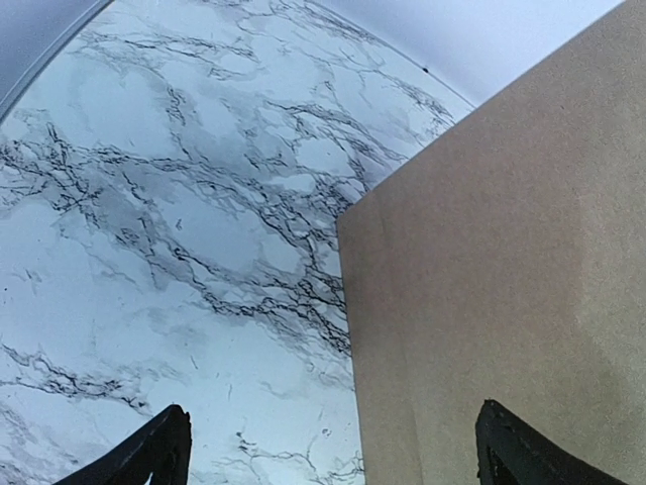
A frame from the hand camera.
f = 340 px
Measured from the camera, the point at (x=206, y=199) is 23.3 centimetres away.
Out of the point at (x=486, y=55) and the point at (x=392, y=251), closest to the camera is the point at (x=392, y=251).
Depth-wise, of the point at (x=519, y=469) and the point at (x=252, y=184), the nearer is the point at (x=519, y=469).
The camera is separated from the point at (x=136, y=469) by 6.2 centimetres.
